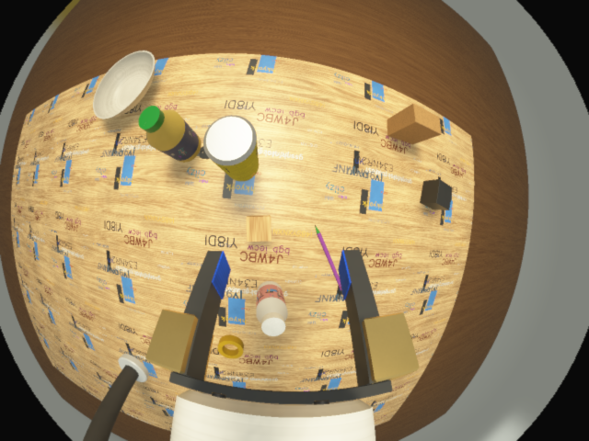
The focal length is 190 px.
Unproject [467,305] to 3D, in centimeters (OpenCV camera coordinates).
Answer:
(183.7, 90.2, 133.6)

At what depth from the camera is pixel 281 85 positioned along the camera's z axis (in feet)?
0.963

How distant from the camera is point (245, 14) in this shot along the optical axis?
0.792m

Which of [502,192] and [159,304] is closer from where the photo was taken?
[159,304]

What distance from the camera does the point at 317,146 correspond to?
0.313m

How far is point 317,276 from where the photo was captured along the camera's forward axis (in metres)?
0.331

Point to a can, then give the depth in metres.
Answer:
(233, 146), 0.166 metres

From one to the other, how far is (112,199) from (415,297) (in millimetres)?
686

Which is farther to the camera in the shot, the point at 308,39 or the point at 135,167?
the point at 308,39

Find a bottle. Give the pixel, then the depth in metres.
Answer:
(271, 308), 0.235 metres

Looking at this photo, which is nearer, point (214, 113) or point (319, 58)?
point (214, 113)

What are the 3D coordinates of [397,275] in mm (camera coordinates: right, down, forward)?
(217, 116, 361)

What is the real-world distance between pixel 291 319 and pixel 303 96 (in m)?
0.410

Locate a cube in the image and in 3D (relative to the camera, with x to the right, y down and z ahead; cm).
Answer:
(436, 195), at (28.0, -5.0, 31.0)

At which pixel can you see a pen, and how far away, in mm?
[329, 257], 324 mm

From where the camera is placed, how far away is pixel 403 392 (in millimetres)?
431

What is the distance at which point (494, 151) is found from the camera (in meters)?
1.282

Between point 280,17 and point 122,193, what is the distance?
4.982 feet

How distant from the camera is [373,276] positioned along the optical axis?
1.149 ft

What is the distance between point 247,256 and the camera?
12.14 inches

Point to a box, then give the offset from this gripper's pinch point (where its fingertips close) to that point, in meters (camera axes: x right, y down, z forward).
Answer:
(413, 125), offset (0.212, -0.189, 0.141)

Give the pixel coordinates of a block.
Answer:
[259,228]

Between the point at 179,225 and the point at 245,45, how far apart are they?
4.024ft
